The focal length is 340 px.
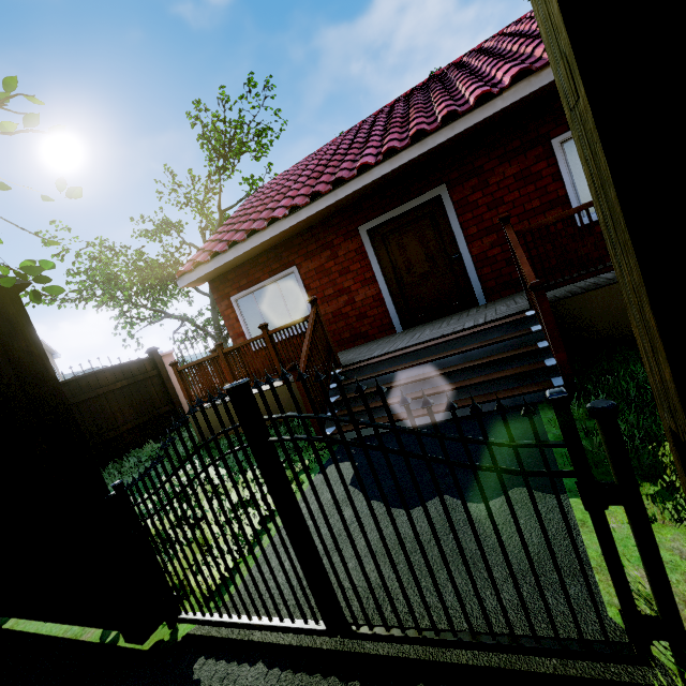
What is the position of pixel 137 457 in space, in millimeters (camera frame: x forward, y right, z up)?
(7414, -4437, -2467)

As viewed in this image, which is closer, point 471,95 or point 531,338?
point 531,338

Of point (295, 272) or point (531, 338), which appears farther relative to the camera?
point (295, 272)

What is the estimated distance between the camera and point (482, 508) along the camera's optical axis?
2.35 meters

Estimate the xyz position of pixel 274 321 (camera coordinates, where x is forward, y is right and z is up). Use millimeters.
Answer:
(8070, -1601, 517)

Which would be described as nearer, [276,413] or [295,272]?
[276,413]

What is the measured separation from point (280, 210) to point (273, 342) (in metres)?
2.81

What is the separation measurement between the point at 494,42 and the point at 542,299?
810 cm

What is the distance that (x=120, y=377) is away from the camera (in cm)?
856

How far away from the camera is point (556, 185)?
545cm

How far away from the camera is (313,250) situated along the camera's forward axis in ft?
23.9

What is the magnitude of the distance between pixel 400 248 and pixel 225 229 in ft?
15.5

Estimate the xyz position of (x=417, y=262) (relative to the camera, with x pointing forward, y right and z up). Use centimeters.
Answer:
(658, 143, 155)

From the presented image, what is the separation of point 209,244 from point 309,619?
28.0 ft

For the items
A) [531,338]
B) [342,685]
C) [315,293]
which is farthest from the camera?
[315,293]

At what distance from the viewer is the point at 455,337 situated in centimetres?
441

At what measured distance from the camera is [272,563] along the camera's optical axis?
2.67m

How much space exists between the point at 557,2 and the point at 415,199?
580 centimetres

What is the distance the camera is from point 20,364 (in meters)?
2.14

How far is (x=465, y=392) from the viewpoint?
12.9 ft

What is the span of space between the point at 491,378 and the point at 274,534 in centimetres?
269

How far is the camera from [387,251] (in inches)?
266

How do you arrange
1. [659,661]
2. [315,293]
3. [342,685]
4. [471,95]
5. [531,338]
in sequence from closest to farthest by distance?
[659,661] → [342,685] → [531,338] → [471,95] → [315,293]
